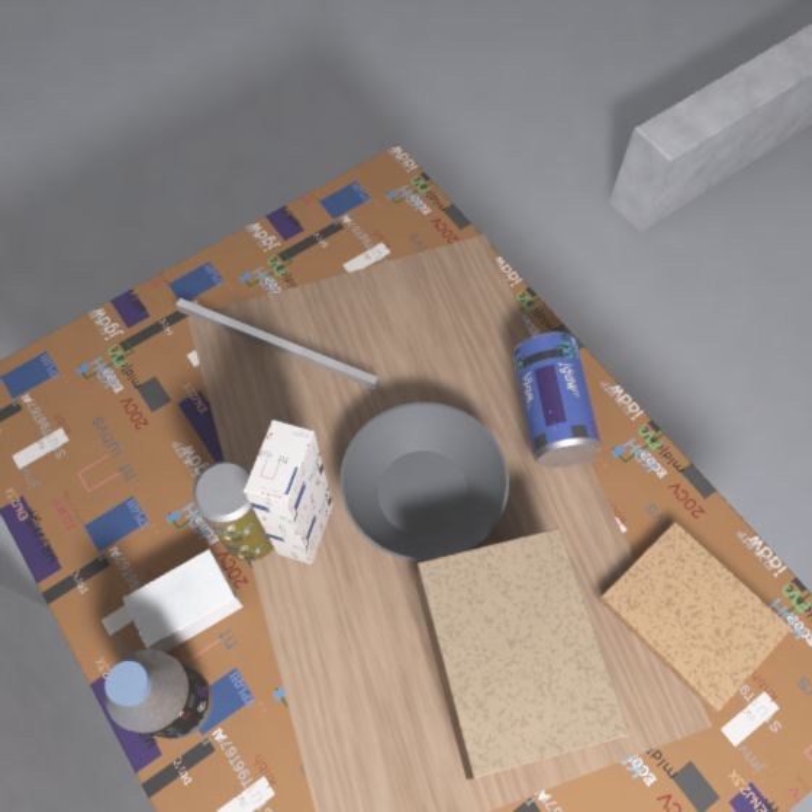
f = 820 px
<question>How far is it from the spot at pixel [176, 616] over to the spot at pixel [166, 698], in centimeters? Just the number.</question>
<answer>10.8</answer>
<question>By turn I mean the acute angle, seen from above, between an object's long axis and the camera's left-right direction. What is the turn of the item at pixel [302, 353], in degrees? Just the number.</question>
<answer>24</answer>
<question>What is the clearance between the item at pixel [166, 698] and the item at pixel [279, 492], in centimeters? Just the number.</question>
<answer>12.5</answer>
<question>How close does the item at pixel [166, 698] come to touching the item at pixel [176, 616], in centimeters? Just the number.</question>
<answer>1.5</answer>
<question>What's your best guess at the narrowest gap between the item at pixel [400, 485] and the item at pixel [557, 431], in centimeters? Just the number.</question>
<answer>3.1</answer>
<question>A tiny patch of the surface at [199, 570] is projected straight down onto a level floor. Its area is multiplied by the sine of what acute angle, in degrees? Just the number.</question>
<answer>90</answer>
